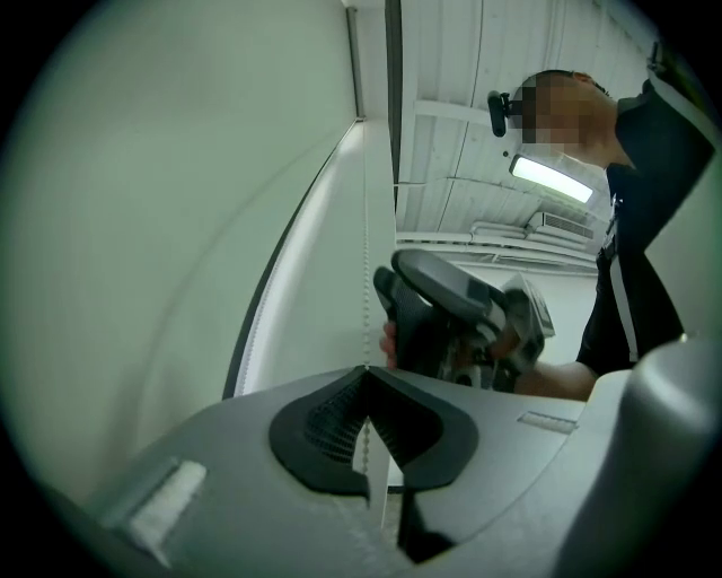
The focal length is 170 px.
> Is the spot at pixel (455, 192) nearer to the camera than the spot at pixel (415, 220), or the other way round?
the spot at pixel (455, 192)
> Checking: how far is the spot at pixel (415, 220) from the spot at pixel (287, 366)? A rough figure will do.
roughly 2017 mm
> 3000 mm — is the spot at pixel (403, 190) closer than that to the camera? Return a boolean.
true
